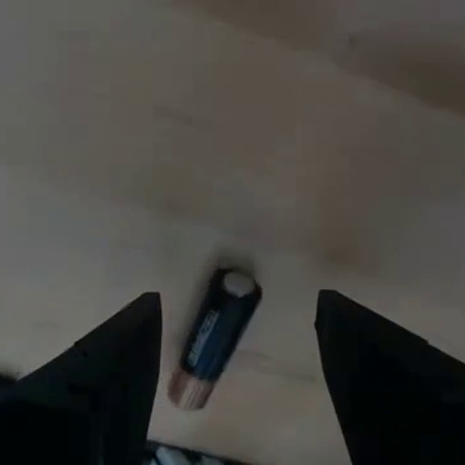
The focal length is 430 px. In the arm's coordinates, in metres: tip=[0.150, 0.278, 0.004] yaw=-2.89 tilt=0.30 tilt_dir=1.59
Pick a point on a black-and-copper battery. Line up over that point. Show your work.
Black-and-copper battery: pixel (218, 337)
Where the gripper would land: (237, 297)
Error right in the picture ≈ -0.004 m
Error up in the picture ≈ -0.013 m
Picture right, in the arm's axes = (cos(yaw), sin(yaw)) = (cos(-2.89), sin(-2.89)) = (-0.969, -0.249)
Picture up, in the arm's axes = (-sin(yaw), cos(yaw)) = (0.249, -0.969)
Move = error right × picture right + error up × picture up = -0.004 × (-0.969, -0.249) + (-0.013) × (0.249, -0.969) = (0.001, 0.014) m
Target = tip + move = (0.150, 0.278) + (0.001, 0.014) = (0.151, 0.292) m
Distance to move = √(0.001² + 0.014²) = 0.014 m
Lined up to begin with (within 0.02 m)? 0.014 < 0.02, so yes
